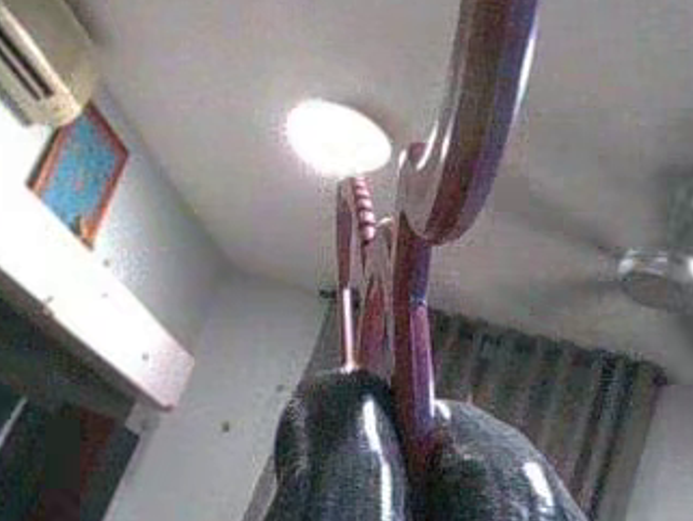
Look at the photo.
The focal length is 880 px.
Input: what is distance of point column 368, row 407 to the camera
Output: 8.2 cm
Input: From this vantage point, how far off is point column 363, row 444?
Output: 7.6 cm
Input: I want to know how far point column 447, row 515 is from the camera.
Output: 7.1 cm
